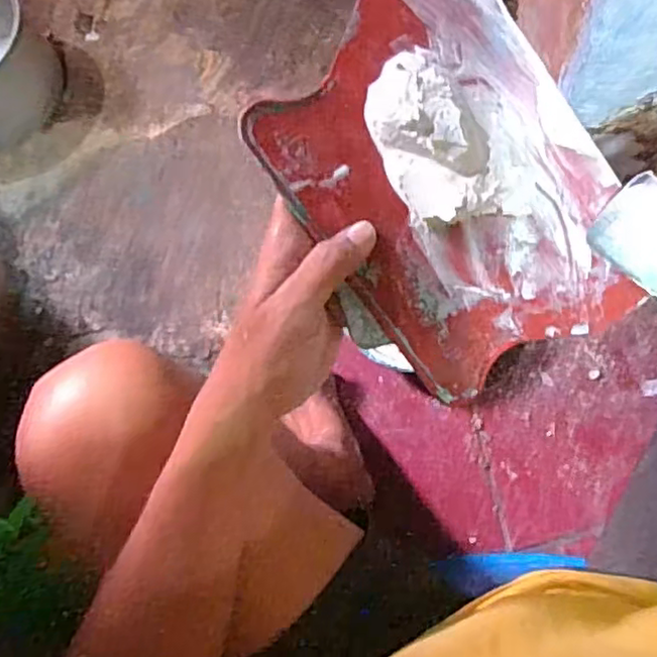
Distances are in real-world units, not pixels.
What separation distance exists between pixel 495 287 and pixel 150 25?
0.94 m

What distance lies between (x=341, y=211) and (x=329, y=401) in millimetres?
500

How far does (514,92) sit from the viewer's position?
30.1cm

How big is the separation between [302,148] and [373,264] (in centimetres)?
6.5

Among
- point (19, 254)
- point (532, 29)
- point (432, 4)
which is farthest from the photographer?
point (19, 254)

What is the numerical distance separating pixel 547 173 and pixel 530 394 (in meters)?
0.53

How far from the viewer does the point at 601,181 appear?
31.2 cm

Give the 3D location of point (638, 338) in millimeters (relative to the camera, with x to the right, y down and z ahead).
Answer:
(386, 14, 759)

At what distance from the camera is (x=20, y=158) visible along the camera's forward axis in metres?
1.01

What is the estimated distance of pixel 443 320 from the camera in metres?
0.33

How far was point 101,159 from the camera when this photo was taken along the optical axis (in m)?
0.97

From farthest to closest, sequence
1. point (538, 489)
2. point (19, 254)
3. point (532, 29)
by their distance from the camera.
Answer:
point (19, 254), point (538, 489), point (532, 29)

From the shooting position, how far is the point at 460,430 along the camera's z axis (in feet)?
2.62

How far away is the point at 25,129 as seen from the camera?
3.337ft

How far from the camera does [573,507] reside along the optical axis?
75.3cm

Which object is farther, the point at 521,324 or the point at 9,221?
the point at 9,221

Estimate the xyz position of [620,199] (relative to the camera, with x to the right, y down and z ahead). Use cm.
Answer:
(15.1, -6.7, 31.0)

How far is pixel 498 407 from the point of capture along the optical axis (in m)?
0.80

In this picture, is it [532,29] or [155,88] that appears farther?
[155,88]

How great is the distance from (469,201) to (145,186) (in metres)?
0.74

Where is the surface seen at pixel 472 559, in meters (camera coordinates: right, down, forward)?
(0.171, 0.262, 0.765)

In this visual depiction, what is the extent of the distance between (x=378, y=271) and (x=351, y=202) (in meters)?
0.04

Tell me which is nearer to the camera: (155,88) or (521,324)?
(521,324)
